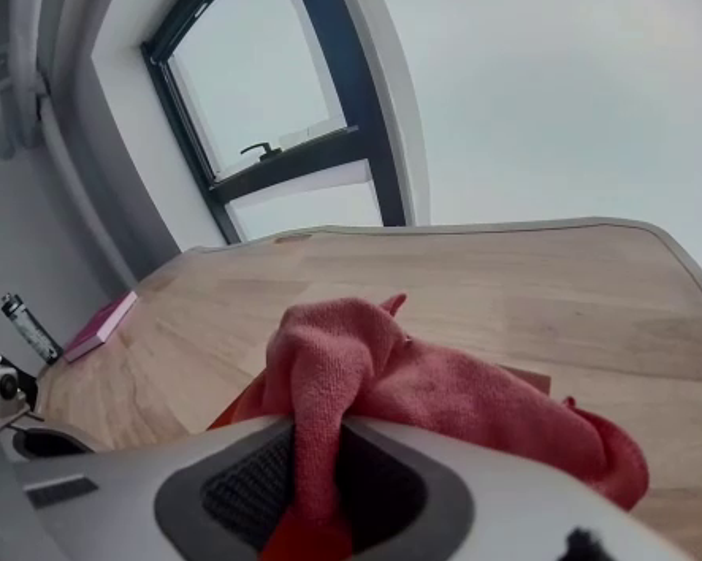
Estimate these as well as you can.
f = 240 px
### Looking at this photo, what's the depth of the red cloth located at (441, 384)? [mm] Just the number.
109

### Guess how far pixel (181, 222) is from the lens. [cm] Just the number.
98.1

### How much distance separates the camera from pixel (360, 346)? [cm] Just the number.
11.3

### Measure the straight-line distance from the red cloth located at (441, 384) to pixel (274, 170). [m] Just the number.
0.995

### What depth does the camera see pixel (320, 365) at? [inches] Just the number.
4.0

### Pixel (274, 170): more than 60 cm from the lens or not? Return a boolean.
true

